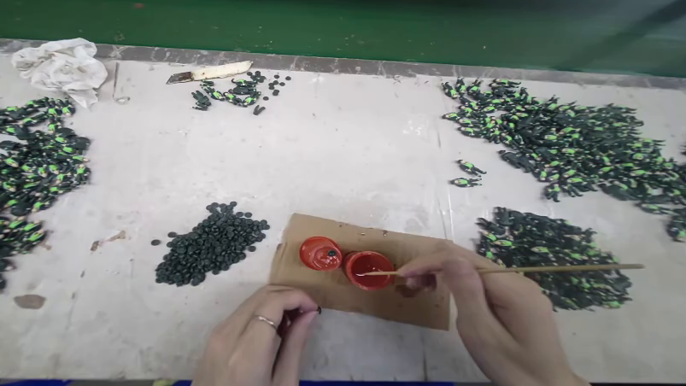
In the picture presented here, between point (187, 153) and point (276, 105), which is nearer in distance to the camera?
point (187, 153)

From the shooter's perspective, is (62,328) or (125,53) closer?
(62,328)

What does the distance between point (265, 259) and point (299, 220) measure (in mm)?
58

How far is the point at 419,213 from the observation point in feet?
1.025

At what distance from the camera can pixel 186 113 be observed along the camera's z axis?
0.838ft

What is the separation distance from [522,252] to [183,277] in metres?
0.324

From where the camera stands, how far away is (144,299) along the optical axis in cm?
22.9

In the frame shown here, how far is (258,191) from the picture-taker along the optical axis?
0.269 metres

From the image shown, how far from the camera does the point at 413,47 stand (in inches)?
14.30

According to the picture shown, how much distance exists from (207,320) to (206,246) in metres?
0.080

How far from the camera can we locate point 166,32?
0.855ft

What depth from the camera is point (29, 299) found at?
0.203 m

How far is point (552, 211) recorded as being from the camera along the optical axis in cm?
35.9

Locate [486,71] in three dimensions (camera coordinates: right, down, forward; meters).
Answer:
(0.190, -0.220, 0.376)

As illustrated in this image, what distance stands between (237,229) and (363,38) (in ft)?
1.219

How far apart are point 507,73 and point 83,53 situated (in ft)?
1.747

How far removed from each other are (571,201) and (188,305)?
422 millimetres

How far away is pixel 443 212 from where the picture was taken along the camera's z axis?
321 mm

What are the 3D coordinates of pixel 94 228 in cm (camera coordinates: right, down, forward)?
(-23.5, 4.9, 22.0)

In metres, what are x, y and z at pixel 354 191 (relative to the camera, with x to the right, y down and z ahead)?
(0.010, -0.004, 0.296)

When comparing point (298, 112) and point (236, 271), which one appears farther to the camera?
point (298, 112)
